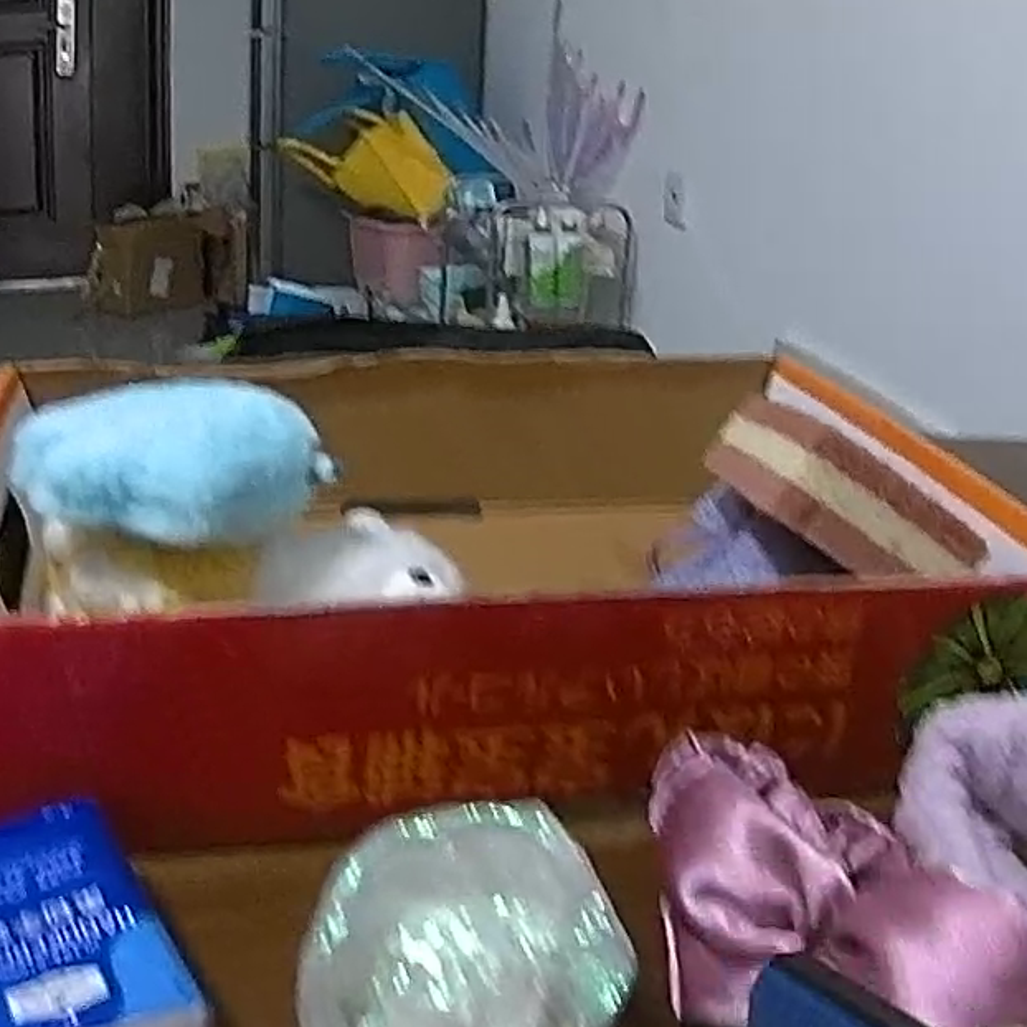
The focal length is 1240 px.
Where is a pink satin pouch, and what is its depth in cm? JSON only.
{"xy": [831, 897], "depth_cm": 23.1}
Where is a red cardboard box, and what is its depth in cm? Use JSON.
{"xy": [532, 695], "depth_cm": 29.9}
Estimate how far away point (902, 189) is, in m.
1.212
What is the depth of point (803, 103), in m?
1.394
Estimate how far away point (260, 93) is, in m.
2.794
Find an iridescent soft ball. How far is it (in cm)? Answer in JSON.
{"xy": [464, 963], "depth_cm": 20.9}
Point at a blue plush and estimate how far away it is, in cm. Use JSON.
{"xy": [160, 449], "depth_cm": 31.0}
